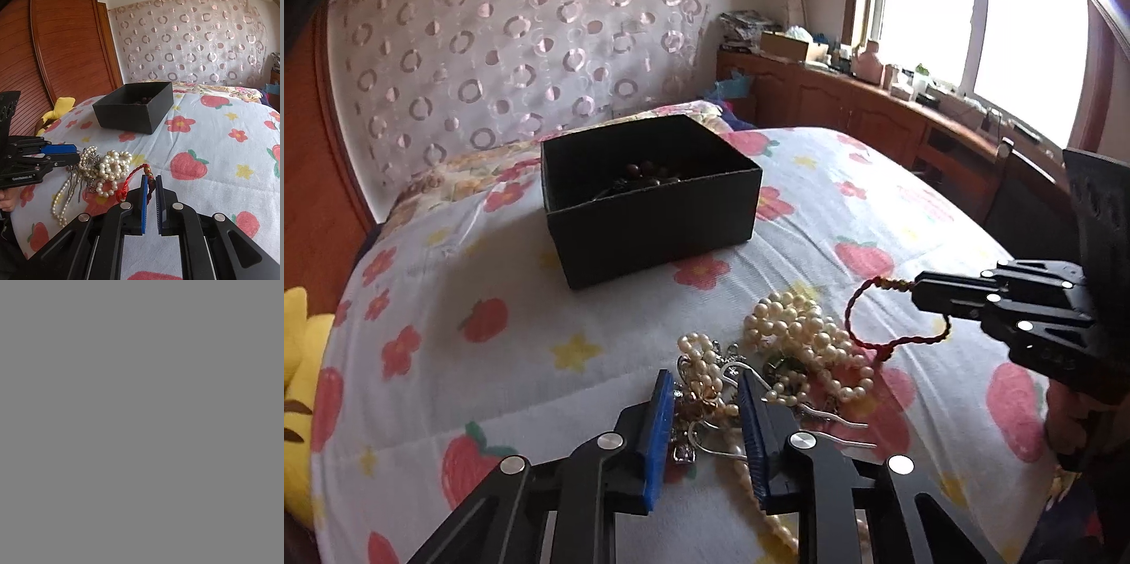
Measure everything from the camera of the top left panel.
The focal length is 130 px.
Q1. By what amount is the bedspread at [228, 152] deeper than the point at [223, 176]? In mm, please. No need to be exact.
A1. 26

Q2. i need the depth for the point at [144, 86]
In mm, please. No need to be exact.
A2. 307

Q3. What's the as-the-crow-flies distance from the bedspread at [228, 152] to the point at [44, 94]? In mm, please. No need to be exact.
A3. 1057

Q4. Need depth of the point at [229, 131] from the camera. In mm, please. No need to be exact.
A4. 193

Q5. Depth order question: does the point at [140, 245] come after the point at [44, 94] going away from the camera?
A5. no

Q6. What distance separates the point at [137, 47] from the camera? In mm, please. No need to be exact.
A6. 1811

